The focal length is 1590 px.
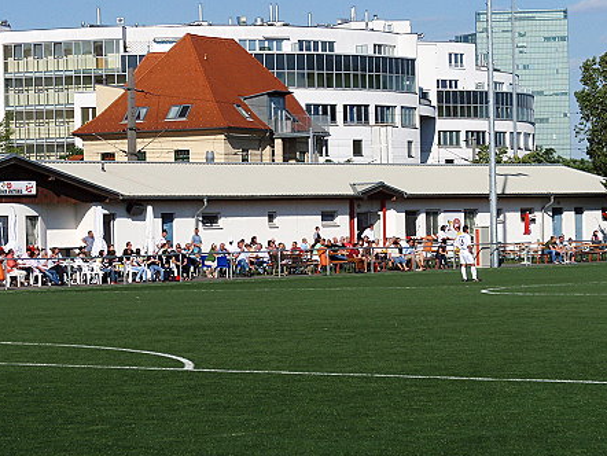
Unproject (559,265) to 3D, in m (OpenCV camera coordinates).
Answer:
(9.87, 1.45, 61.70)

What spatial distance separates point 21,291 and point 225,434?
35020mm

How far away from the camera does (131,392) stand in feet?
52.5

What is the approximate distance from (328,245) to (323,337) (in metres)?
37.0

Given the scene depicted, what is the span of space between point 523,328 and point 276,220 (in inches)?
1767

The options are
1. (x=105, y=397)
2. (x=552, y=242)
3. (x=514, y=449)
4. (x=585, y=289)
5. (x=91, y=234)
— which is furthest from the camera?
(x=552, y=242)

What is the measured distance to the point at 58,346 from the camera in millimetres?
22214

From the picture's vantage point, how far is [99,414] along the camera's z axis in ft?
46.5

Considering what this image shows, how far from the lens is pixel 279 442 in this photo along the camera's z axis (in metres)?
12.2

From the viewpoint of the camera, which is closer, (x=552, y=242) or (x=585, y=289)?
(x=585, y=289)

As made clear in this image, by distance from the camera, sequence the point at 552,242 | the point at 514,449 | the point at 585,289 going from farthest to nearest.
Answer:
the point at 552,242 > the point at 585,289 > the point at 514,449

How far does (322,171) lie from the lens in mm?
73592

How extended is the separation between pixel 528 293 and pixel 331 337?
592 inches

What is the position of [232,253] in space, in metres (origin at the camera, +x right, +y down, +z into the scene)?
(-2.55, 0.92, 57.43)

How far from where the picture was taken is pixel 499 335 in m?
22.7

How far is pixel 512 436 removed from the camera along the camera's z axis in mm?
12301

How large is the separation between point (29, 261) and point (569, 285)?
18673 mm

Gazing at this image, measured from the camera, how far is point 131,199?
6188cm

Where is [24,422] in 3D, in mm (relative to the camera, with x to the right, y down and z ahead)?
(-2411, 1677, 13713)

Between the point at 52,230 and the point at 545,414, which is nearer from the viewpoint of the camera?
the point at 545,414

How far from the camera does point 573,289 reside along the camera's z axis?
39.3m

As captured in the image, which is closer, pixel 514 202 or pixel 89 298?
pixel 89 298

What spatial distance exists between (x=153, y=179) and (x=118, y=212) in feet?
13.6
